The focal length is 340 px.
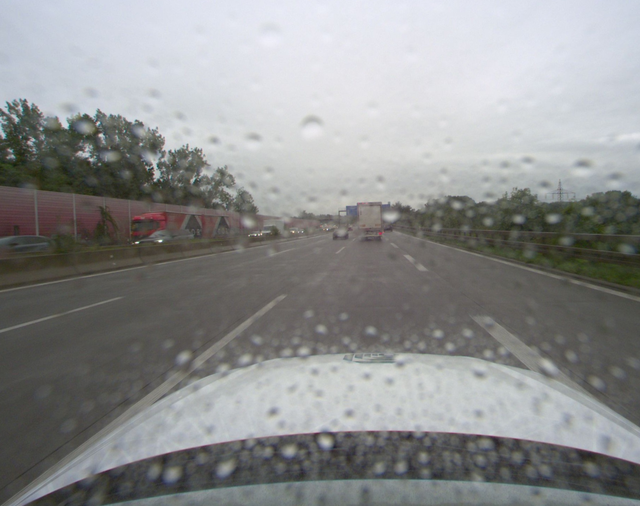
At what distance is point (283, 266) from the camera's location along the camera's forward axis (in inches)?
542

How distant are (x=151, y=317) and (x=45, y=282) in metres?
8.12

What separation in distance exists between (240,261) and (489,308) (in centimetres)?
1304

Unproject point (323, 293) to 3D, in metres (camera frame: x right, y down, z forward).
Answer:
(0.15, 0.91, 7.95)

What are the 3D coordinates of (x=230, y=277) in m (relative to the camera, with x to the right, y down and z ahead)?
(-2.71, 0.74, 11.42)

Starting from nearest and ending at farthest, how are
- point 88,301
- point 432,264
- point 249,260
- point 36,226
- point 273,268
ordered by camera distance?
point 88,301, point 432,264, point 273,268, point 249,260, point 36,226

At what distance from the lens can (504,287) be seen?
754cm

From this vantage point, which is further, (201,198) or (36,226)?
(201,198)

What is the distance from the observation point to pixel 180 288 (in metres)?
9.67

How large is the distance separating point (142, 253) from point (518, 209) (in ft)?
76.8

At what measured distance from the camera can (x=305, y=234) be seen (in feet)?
188

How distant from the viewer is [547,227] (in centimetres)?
2355

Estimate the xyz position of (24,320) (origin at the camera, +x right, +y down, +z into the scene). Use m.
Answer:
(-5.10, 1.13, 6.90)

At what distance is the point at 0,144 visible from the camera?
57.1 meters

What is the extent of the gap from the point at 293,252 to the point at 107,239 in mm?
31493

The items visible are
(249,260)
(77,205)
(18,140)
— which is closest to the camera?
(249,260)

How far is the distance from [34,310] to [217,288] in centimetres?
338

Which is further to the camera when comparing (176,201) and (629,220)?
(176,201)

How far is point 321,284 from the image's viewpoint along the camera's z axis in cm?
936

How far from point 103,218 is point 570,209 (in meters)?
46.5

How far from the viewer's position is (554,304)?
5788mm

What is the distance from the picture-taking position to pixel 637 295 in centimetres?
622

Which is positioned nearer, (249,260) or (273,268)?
(273,268)
